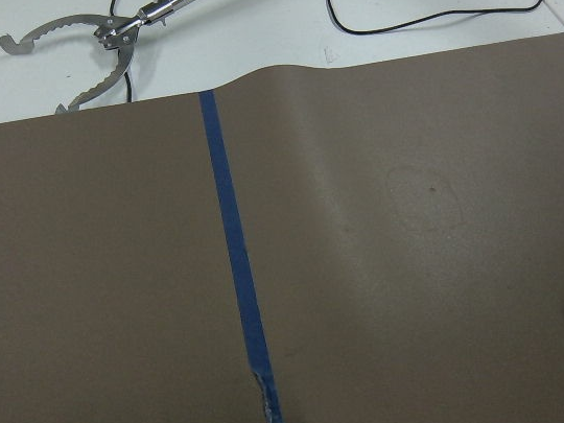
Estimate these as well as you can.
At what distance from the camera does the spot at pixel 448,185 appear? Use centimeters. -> 29.2 cm
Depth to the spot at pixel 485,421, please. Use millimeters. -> 217 mm
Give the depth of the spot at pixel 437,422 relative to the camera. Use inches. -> 8.6 in
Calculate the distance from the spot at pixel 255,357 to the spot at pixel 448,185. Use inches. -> 6.1 in
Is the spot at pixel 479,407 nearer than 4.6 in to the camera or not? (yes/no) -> no
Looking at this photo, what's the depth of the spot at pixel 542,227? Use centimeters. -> 27.4 cm
